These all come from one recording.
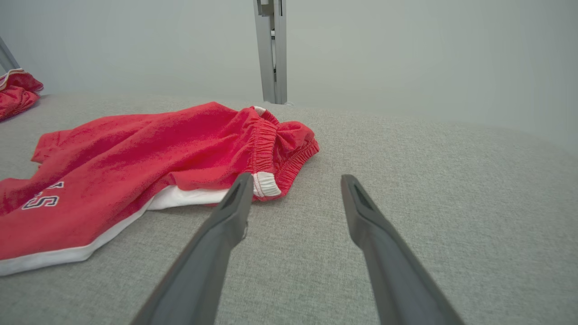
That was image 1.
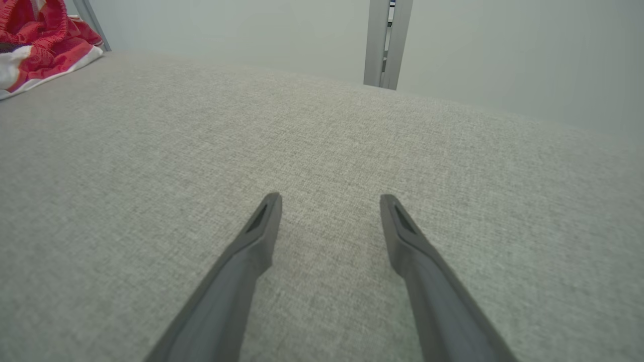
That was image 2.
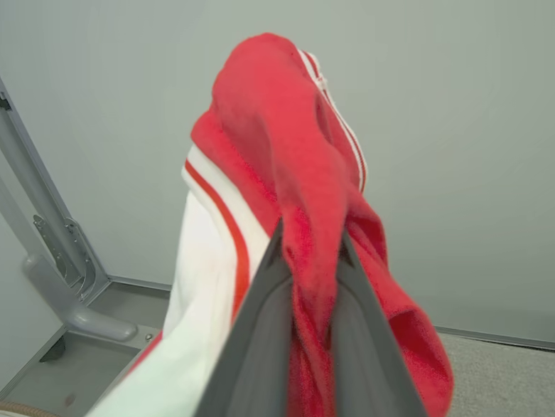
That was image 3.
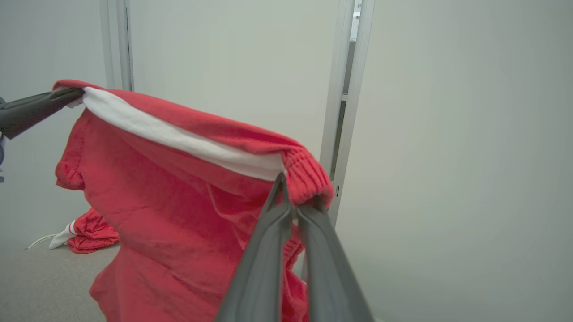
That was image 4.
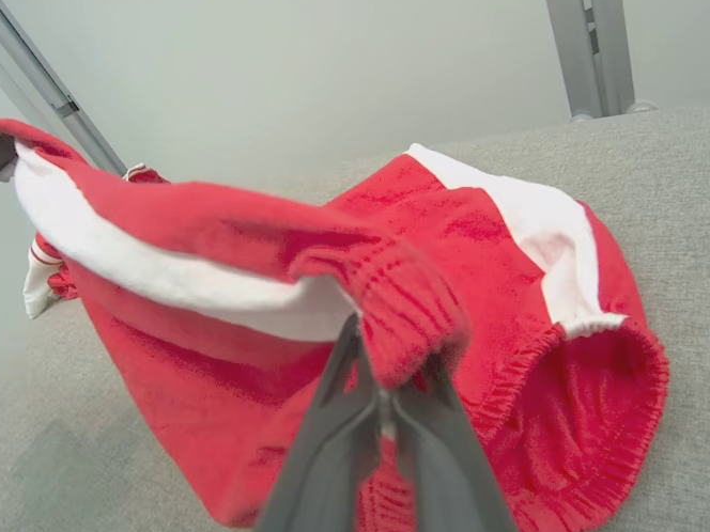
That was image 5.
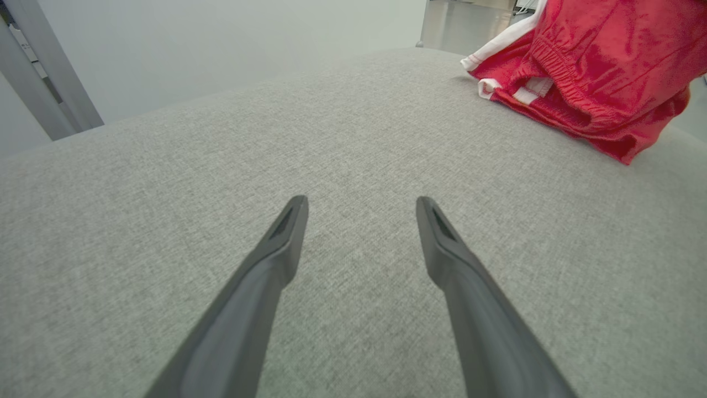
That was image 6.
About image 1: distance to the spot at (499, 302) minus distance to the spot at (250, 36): -44.8cm
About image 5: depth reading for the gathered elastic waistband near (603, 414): 18.0cm
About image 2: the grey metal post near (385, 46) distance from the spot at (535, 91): 28.4cm
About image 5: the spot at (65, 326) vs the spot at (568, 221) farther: the spot at (65, 326)
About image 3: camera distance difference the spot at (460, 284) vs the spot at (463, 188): 8.2cm
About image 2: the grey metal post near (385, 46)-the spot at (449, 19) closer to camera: the spot at (449, 19)
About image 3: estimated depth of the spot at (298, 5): 37.7cm
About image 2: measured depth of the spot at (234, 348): 6.1cm
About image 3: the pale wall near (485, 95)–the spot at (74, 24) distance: 54.1cm
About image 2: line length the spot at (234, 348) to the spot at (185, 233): 6.4cm
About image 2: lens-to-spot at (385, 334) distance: 7.9cm
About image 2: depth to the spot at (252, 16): 57.5cm
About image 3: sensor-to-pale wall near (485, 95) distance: 36.3cm
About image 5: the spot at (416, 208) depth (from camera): 31.5cm
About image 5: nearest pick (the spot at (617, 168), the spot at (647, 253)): the spot at (647, 253)
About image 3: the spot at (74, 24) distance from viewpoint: 47.9cm
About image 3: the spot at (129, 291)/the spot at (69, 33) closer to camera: the spot at (69, 33)
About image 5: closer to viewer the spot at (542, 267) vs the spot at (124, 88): the spot at (542, 267)
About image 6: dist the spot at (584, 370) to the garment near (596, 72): 22.1cm
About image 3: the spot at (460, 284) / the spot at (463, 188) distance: 16.8cm
